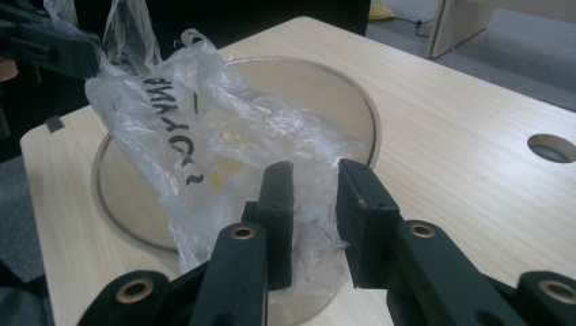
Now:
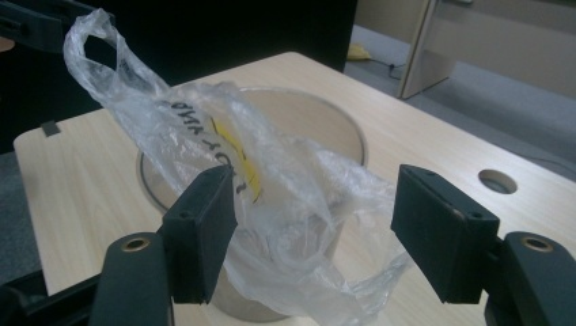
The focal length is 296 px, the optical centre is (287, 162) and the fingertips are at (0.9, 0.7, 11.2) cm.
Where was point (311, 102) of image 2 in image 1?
[312, 70]
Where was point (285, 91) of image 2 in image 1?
[280, 60]
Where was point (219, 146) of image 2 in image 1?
[186, 127]
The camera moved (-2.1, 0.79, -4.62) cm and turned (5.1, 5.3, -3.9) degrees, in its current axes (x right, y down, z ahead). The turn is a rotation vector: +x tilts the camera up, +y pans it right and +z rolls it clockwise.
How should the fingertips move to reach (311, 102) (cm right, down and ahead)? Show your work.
In image 1: (312, 70)
Lens distortion: small
Without the rotation = (312, 70) rotated by (-5.1, -5.3, 3.9) degrees = (289, 99)
Disparity in x = 289 - 311 = -22 px
Pixels from centre = 289 - 287 = 2 px
Depth = (focal length × move right - pixels from centre × move ahead) / disparity = (296 × (-2.1) - 2 × (-4.62)) / (-22) = (-621.6 - (-9.24)) / (-22) = -612.36 / (-22) = 27.8 cm
Right of the camera = (x - centre x) × depth / focal length = (311 - 287) × 27.8 / 296 = 2.3 cm
Down from the camera = (y - centre y) × depth / focal length = (102 - 162) × 27.8 / 296 = -5.6 cm
From the fingertips = (right, down, depth) - fingertips = (2.3, -5.6, 27.8) - (0.9, 0.7, 11.2) = (1.4, -6.3, 16.6) cm
If I closed now, would that point be between the fingertips? no
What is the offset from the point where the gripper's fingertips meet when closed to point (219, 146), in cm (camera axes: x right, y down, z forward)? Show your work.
In image 1: (186, 127)
Lens distortion: small
Without the rotation = (186, 127) rotated by (-5.1, -5.3, 3.9) degrees = (157, 145)
Disparity in x = 157 - 219 = -62 px
Pixels from centre = 157 - 287 = -130 px
Depth = (focal length × move right - pixels from centre × move ahead) / disparity = (296 × (-2.1) - (-130) × (-4.62)) / (-62) = (-621.6 - 600.6) / (-62) = -1222.2 / (-62) = 19.7 cm
Right of the camera = (x - centre x) × depth / focal length = (219 - 287) × 19.7 / 296 = -4.5 cm
Down from the camera = (y - centre y) × depth / focal length = (146 - 162) × 19.7 / 296 = -1.1 cm
From the fingertips = (right, down, depth) - fingertips = (-4.5, -1.1, 19.7) - (0.9, 0.7, 11.2) = (-5.4, -1.8, 8.5) cm
If I closed now, would that point be between the fingertips? no
